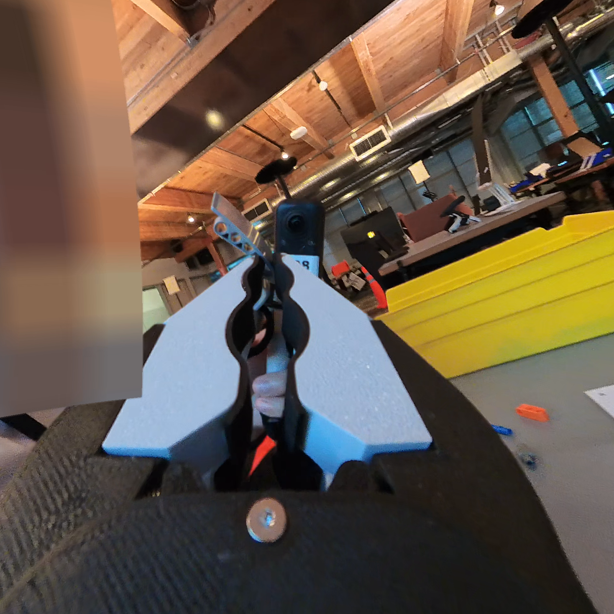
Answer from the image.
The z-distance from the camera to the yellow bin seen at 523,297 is 38.2 cm.
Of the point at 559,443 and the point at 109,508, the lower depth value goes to the point at 109,508.
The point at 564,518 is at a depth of 20.9 cm.
